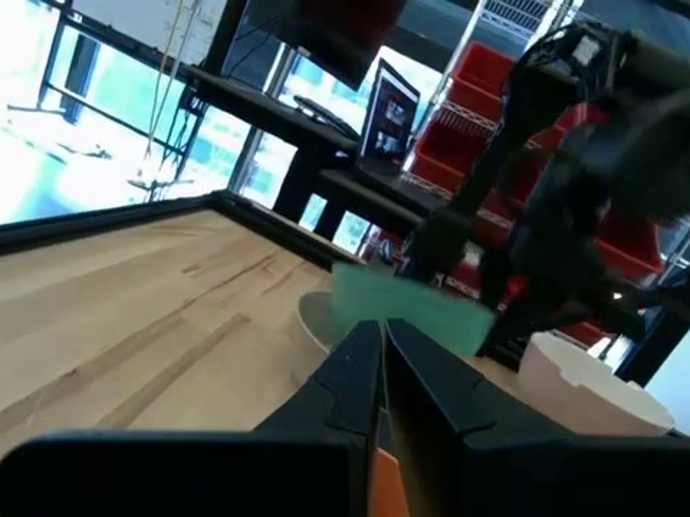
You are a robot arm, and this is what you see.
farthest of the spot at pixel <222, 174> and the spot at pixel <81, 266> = spot at pixel <222, 174>
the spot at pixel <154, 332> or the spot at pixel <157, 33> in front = spot at pixel <154, 332>
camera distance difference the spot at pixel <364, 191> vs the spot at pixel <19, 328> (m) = 0.761
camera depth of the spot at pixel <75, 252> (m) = 0.467
